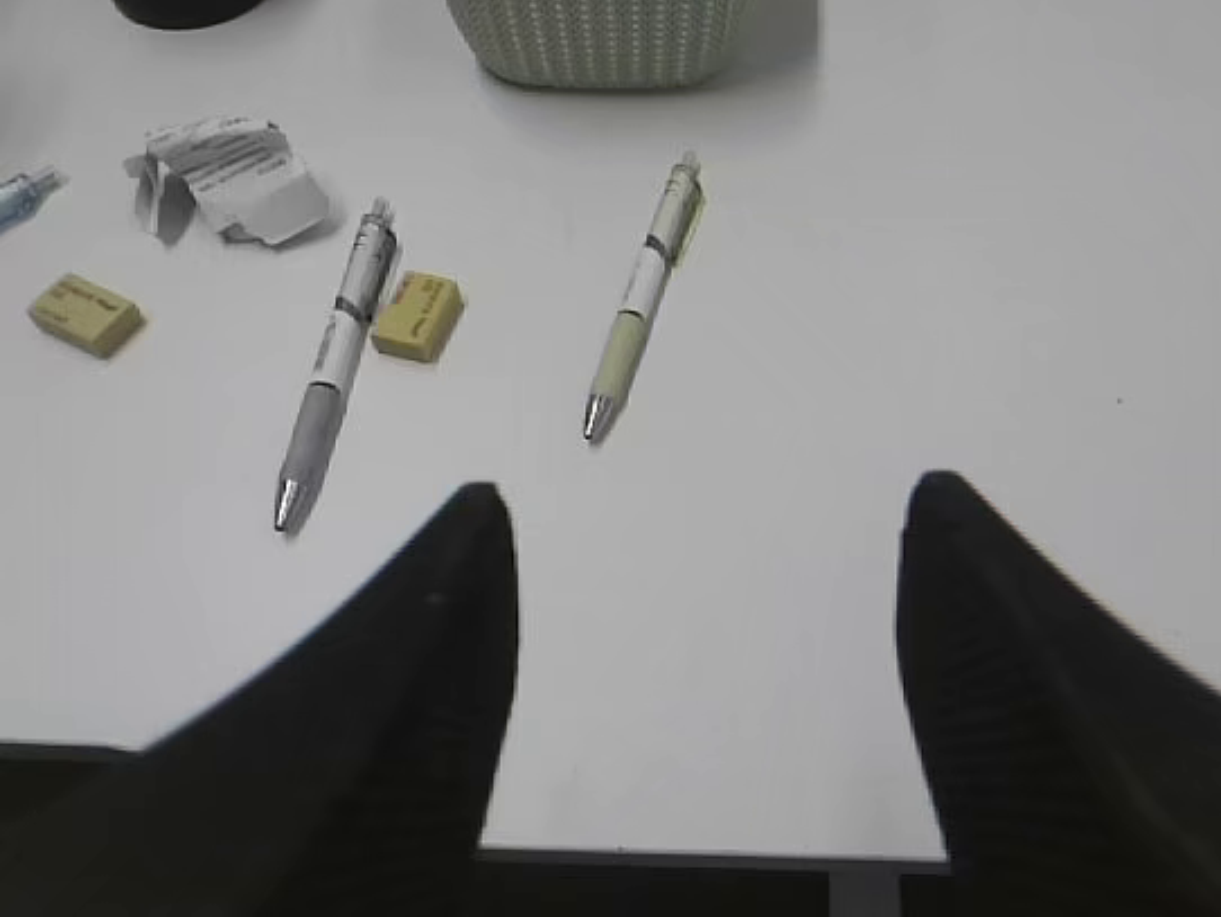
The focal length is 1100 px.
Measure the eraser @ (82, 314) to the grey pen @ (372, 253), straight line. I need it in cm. 10 centimeters
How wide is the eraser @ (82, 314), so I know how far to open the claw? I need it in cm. 2 centimeters
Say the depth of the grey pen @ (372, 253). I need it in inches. 17 inches
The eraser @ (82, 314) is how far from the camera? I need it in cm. 40 centimeters
